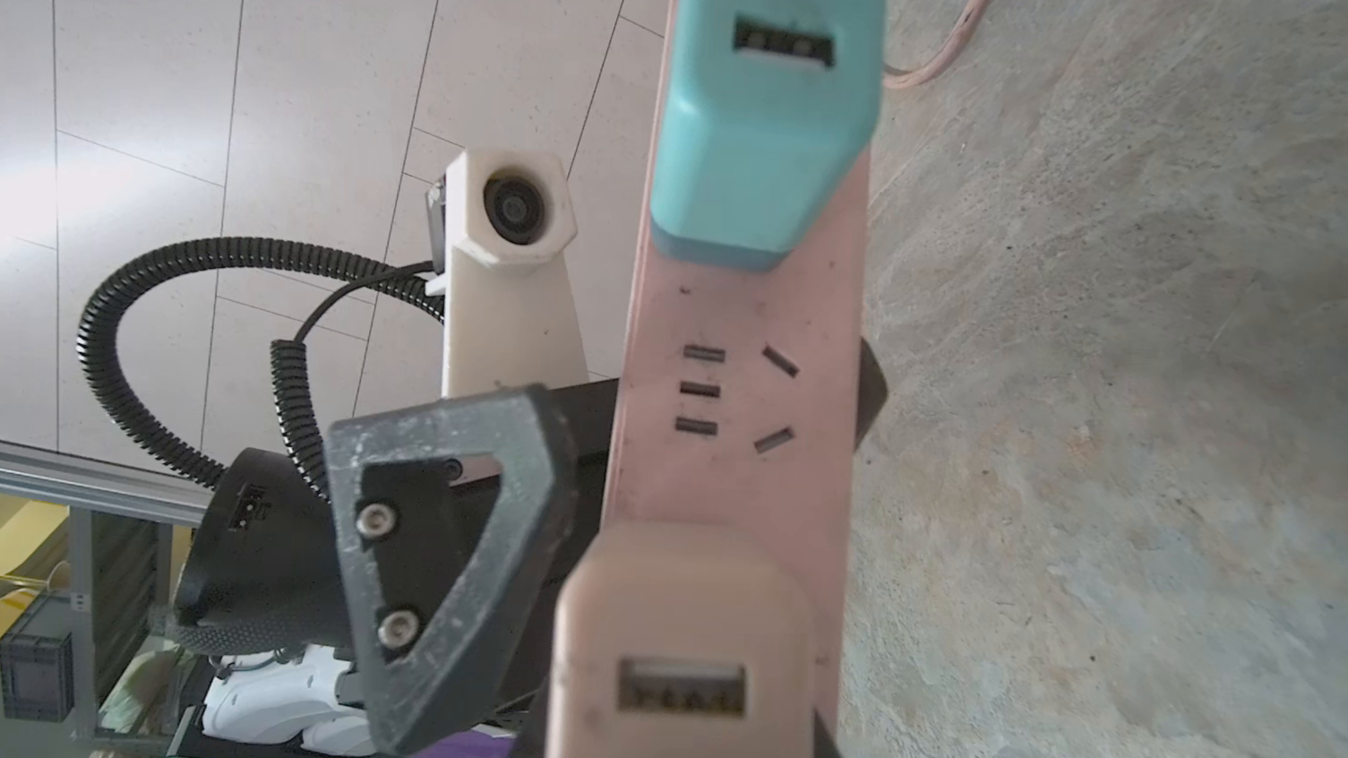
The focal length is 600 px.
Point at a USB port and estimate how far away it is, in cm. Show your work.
Location: (756, 36)
Edge pixels: (733, 32), (833, 51)
Apparent size = √((833 - 733)² + (51 - 32)²) = 102 px
Physical size ≈ 1.2 cm
Depth = focal length × physical size / apparent size = 600 × 1.2 / 102 = 7.1 cm
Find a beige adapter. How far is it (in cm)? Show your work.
Location: (636, 756)
Edge pixels: (551, 685), (811, 685)
Apparent size = 811 - 551 = 260 px
Physical size ≈ 3.0 cm
Depth = focal length × physical size / apparent size = 600 × 3.0 / 260 = 6.9 cm
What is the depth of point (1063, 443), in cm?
21.9
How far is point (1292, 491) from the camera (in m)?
0.157
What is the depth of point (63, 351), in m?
0.550
